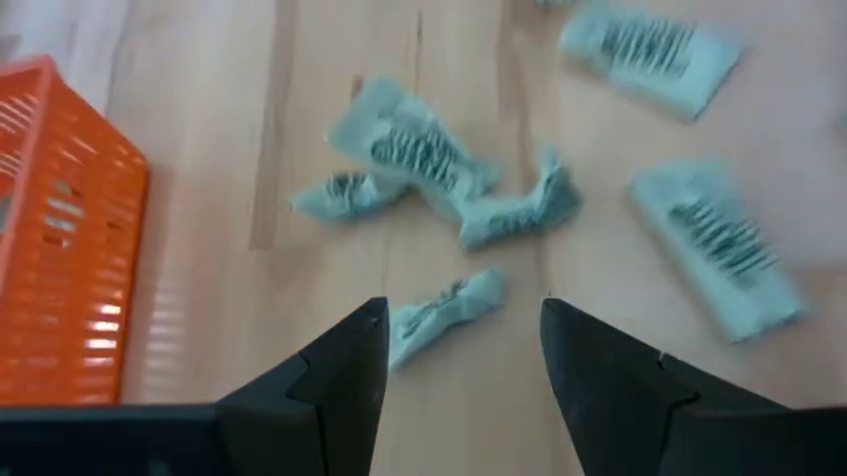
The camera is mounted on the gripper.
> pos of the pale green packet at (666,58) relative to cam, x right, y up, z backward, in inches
(3.5, 2.7, -6.2)
